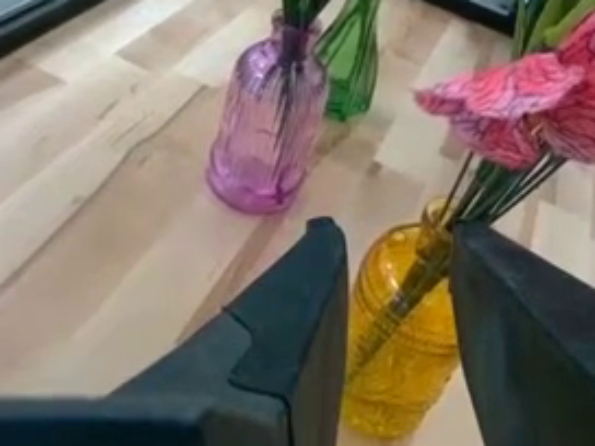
Q: The purple vase at pixel 276,90 doesn't move. Which way, right or left, does the yellow vase at pixel 403,342 need to travel in the image to reach it?
A: Left
Q: Does the purple vase at pixel 276,90 come in narrower than 0.029 m? Reply YES or NO.
A: NO
Q: The purple vase at pixel 276,90 is the goal: which vertical direction on screen gets the yellow vase at pixel 403,342 there?
A: Up
